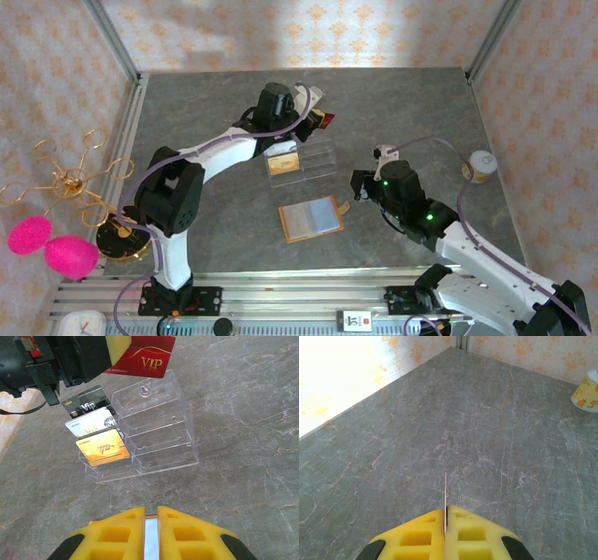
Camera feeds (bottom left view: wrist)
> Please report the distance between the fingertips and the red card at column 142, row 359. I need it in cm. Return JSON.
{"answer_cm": 18.5}
